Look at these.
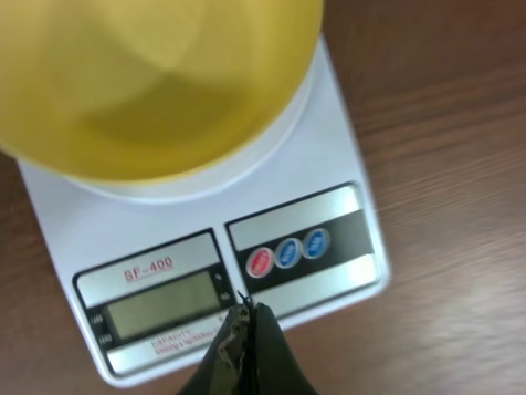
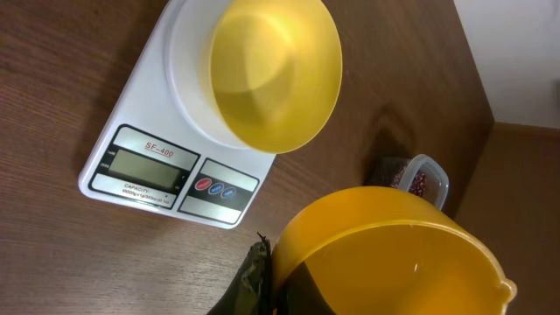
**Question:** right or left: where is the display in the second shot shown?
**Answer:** left

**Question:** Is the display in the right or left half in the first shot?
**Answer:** left

